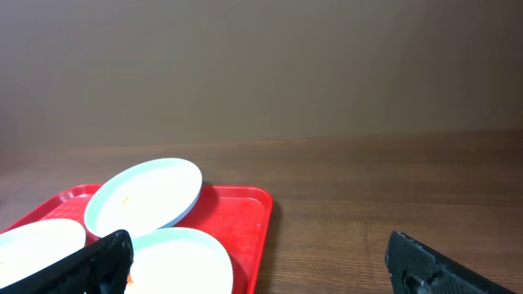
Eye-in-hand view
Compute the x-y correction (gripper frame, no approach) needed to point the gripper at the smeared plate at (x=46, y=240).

31.7 cm to the left / 21.7 cm down

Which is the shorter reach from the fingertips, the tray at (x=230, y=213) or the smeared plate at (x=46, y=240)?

The tray

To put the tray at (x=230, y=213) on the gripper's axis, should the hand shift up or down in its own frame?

Down

